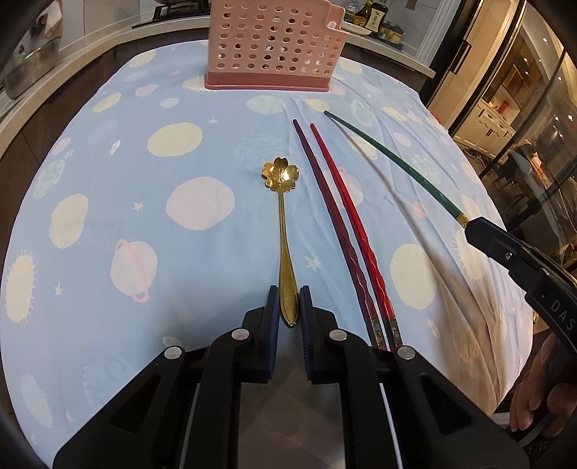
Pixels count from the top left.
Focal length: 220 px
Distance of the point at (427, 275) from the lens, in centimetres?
16 cm
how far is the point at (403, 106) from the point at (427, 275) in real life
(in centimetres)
36 cm
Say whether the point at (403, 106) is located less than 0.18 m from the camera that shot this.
nope
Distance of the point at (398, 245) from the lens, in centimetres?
16 cm
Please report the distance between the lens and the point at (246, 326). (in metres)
0.09 m
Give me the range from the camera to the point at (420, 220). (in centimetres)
18 cm
